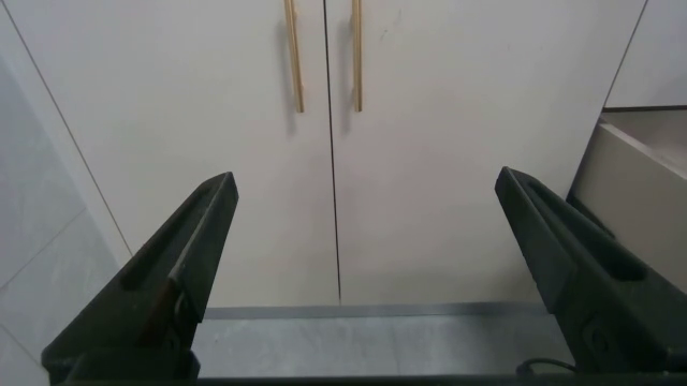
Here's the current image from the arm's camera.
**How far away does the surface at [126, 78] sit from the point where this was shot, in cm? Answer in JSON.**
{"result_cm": 48.0}

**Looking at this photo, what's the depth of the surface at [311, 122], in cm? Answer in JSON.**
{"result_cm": 51.8}

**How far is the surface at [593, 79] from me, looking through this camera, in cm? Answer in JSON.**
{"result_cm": 48.4}

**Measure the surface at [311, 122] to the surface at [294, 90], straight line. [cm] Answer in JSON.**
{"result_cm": 6.5}

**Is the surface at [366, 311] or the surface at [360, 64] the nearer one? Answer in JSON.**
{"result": "surface at [360, 64]"}

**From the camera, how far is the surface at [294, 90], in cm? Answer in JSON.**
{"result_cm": 46.3}

